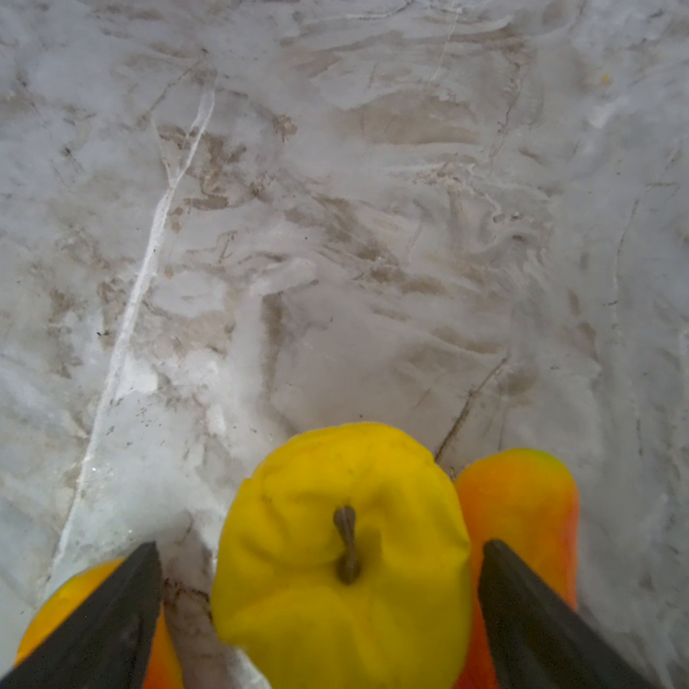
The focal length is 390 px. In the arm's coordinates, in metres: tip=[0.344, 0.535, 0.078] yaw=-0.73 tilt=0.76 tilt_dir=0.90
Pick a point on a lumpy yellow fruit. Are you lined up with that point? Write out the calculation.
Lumpy yellow fruit: pixel (345, 556)
Spot straight below the gripper: (317, 558)
Offset right in the picture ≈ 0.007 m
Offset up in the picture ≈ 0.002 m
Picture right, in the arm's axes = (cos(yaw), sin(yaw)) = (cos(-0.73), sin(-0.73)) = (0.745, -0.667)
Picture up, in the arm's axes = (-sin(yaw), cos(yaw)) = (0.667, 0.745)
Move = offset right × picture right + offset up × picture up = 0.007 × (0.745, -0.667) + 0.002 × (0.667, 0.745) = (0.007, -0.003) m
Goal = tip + move = (0.344, 0.535) + (0.007, -0.003) = (0.351, 0.532) m
Distance to move = √(0.007² + (-0.003)²) = 0.008 m
Lined up (within 0.02 m)? 0.008 < 0.02, so yes
